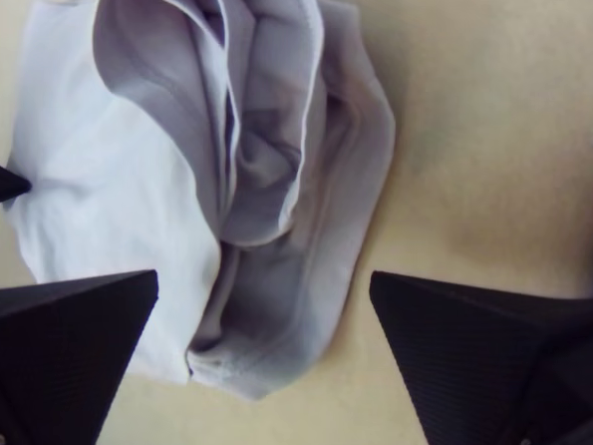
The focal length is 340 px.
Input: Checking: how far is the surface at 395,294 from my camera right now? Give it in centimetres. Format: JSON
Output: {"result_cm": 9}
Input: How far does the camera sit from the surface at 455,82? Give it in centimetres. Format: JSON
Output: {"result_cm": 12}
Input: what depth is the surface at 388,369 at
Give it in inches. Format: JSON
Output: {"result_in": 6}
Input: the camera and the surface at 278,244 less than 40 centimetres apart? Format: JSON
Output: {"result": true}
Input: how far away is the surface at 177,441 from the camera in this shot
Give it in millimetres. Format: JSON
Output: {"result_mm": 231}
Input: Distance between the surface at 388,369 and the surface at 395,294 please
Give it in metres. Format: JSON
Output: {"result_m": 0.08}
